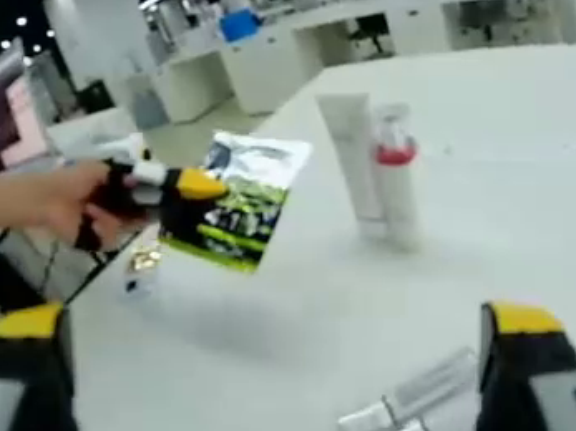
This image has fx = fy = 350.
### The point at [488, 33] is it farther from camera than the point at [122, 78]?
No

### The point at [67, 115] or the point at [518, 78]: which one is nearer the camera? Tell me briefly.
Pretty sure it's the point at [518, 78].

### whats closer to the camera the point at [100, 73] or the point at [286, 261]
Tell me briefly.
The point at [286, 261] is closer to the camera.

### Give me the depth of the point at [47, 52]. (Unit: metres) Roughly is fine. Tell me briefly.
About 3.8 m from the camera.

